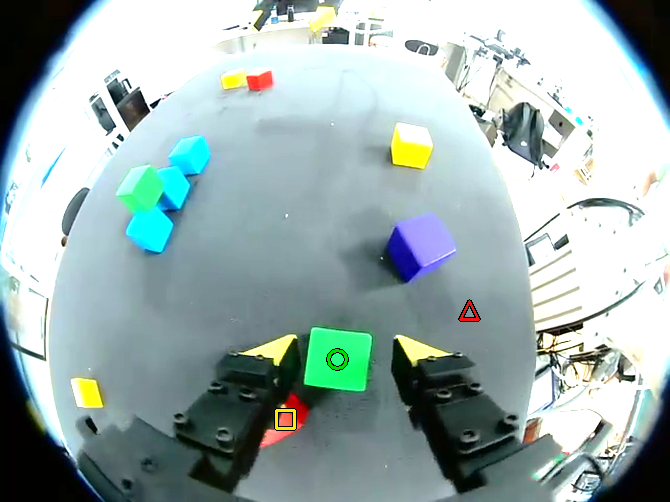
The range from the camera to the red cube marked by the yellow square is 3.3 inches.
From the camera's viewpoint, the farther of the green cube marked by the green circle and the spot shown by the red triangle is the spot shown by the red triangle.
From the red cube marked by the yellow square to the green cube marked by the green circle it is 1.7 inches.
